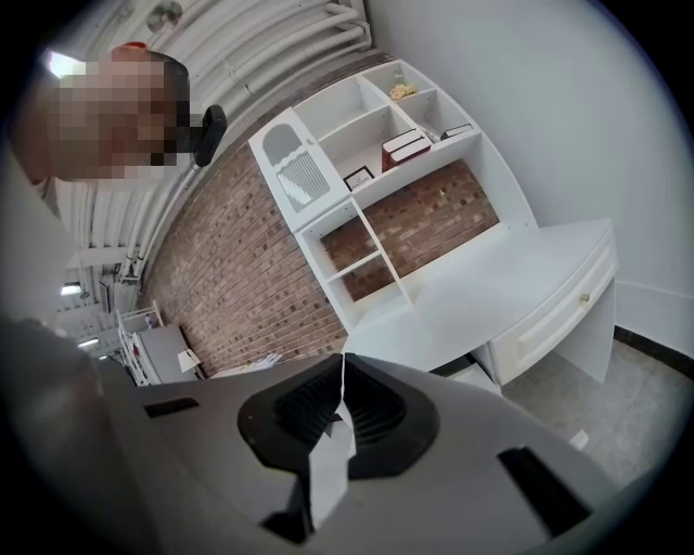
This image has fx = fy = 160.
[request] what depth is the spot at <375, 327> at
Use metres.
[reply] 0.594 metres
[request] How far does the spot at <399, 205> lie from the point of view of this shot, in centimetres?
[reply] 85.0 centimetres
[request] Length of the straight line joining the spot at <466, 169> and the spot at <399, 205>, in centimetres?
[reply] 48.8 centimetres
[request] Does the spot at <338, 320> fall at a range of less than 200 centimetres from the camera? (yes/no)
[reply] yes
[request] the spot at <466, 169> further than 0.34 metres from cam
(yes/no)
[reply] yes
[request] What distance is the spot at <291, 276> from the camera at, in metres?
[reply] 1.041 metres
